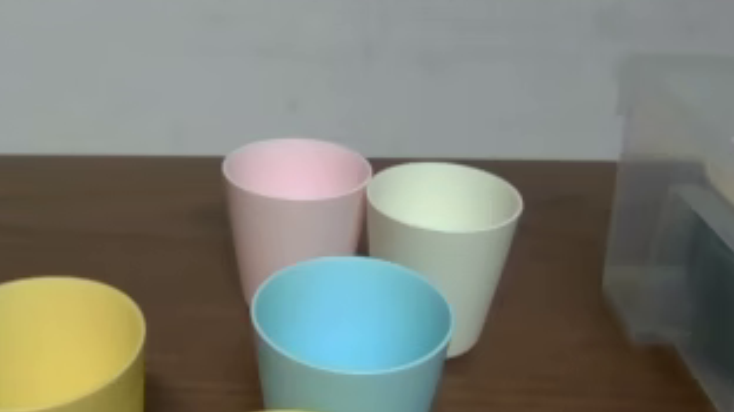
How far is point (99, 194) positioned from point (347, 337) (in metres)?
0.288

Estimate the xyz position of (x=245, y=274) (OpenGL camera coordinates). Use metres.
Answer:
(-0.063, -0.036, -0.396)

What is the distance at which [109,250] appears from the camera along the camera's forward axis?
0.470 metres

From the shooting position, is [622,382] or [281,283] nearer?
[281,283]

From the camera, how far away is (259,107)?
58.6 cm

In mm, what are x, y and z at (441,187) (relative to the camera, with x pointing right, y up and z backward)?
(38, 9, -403)

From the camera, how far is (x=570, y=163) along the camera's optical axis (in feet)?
2.079

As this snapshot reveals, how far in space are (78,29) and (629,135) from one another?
0.380 metres

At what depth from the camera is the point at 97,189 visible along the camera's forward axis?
544mm

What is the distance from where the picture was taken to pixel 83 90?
568mm

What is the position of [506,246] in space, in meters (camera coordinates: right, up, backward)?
(0.066, -0.020, -0.366)

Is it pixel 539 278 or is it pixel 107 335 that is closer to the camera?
pixel 107 335

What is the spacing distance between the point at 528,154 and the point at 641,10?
0.432 ft

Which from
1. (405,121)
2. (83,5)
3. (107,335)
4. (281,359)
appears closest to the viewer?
(281,359)

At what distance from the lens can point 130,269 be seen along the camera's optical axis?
452 millimetres

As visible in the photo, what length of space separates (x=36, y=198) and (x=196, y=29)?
16.4 centimetres

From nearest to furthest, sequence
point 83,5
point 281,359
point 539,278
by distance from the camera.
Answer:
1. point 281,359
2. point 539,278
3. point 83,5

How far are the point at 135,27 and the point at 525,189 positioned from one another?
1.014 ft

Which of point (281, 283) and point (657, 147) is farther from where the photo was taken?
point (657, 147)

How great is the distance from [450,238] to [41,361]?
7.06 inches

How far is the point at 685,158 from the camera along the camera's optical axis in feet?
1.150

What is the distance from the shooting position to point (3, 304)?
0.275 m

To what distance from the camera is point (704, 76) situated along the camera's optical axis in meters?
0.414
